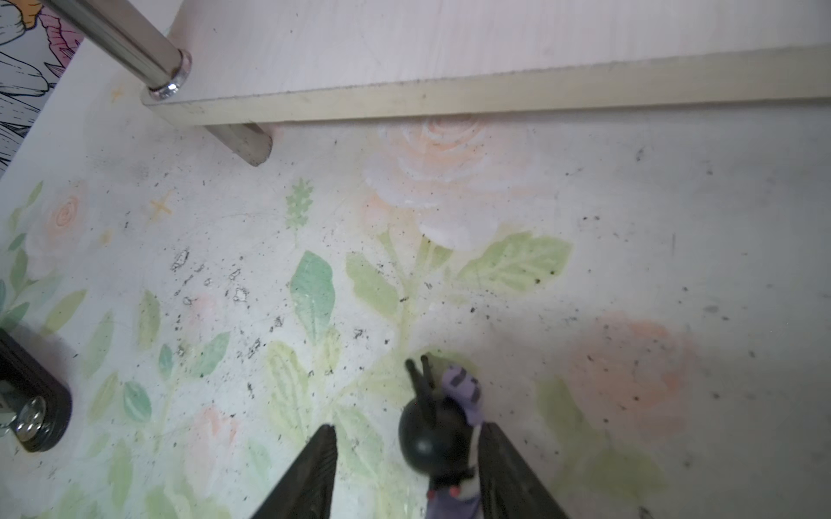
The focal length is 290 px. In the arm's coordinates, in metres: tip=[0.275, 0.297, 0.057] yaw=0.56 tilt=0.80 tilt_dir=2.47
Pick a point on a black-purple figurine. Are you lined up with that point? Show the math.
Black-purple figurine: pixel (436, 440)
Going straight down, the gripper lands at: (422, 426)
Error right in the picture ≈ 0.005 m
Error up in the picture ≈ -0.005 m
Picture right, in the arm's axes = (cos(yaw), sin(yaw)) = (cos(0.56), sin(0.56)) = (0.847, 0.531)
Picture up, in the arm's axes = (-sin(yaw), cos(yaw)) = (-0.531, 0.847)
Move = error right · picture right + error up · picture up = 0.005 · (0.847, 0.531) + (-0.005) · (-0.531, 0.847) = (0.007, -0.002) m
Target = tip + move = (0.275, 0.297) + (0.007, -0.002) = (0.282, 0.295) m
Length of the move = √(0.007² + (-0.002)²) = 0.007 m
Lined up (within 0.02 m)? 0.007 < 0.02, so yes
